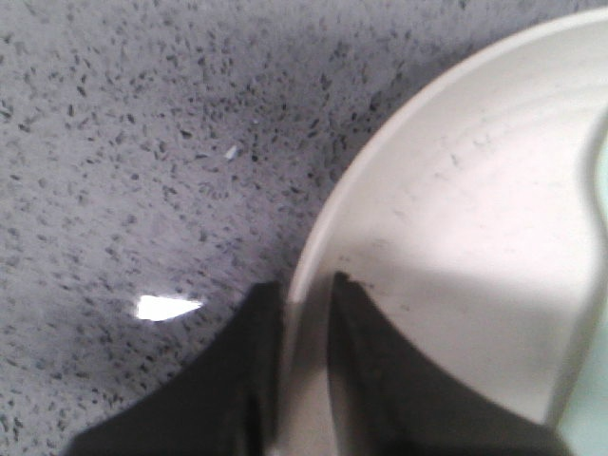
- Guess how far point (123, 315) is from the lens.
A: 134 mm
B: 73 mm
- A: 134 mm
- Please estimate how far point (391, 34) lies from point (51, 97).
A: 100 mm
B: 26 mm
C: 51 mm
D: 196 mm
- A: 100 mm
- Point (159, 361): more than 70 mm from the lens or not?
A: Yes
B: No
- A: Yes
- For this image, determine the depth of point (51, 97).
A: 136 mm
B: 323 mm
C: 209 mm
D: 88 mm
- A: 136 mm
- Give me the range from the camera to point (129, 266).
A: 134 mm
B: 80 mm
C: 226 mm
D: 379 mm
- A: 134 mm
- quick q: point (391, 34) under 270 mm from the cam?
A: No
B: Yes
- B: Yes
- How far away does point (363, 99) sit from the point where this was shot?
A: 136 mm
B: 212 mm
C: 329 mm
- A: 136 mm
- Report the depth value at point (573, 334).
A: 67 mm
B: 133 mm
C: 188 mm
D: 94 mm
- B: 133 mm
